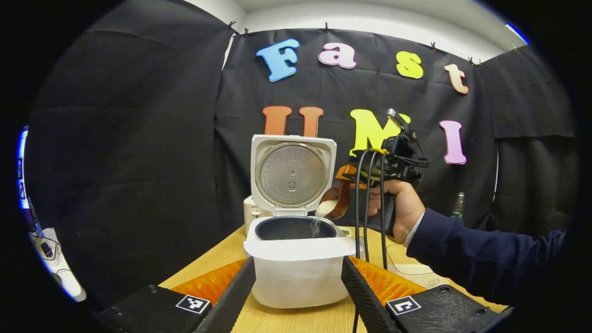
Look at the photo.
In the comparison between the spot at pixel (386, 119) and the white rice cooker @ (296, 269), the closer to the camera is the white rice cooker @ (296, 269).
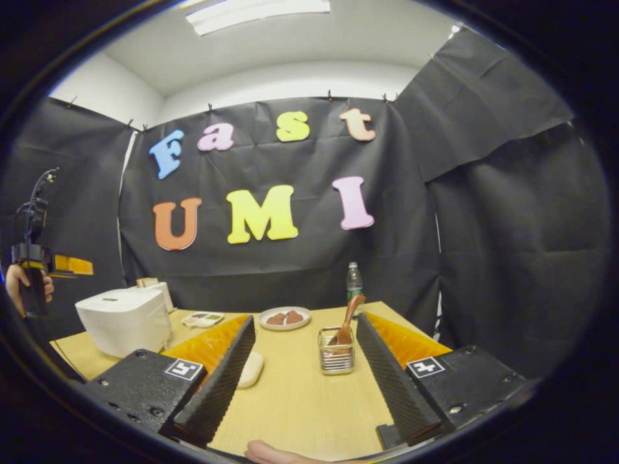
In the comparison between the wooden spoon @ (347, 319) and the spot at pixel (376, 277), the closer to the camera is the wooden spoon @ (347, 319).
